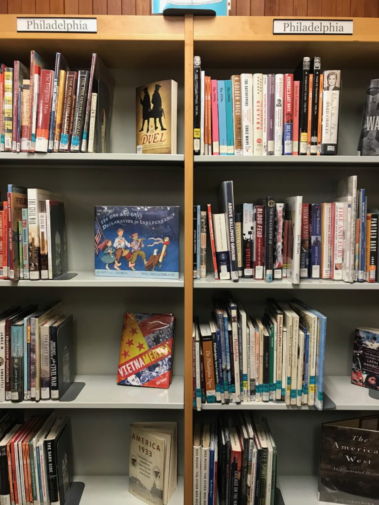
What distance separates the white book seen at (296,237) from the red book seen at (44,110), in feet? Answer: about 2.6 feet
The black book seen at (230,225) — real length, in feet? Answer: about 0.9 feet
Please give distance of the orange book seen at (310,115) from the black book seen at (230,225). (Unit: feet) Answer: about 1.2 feet
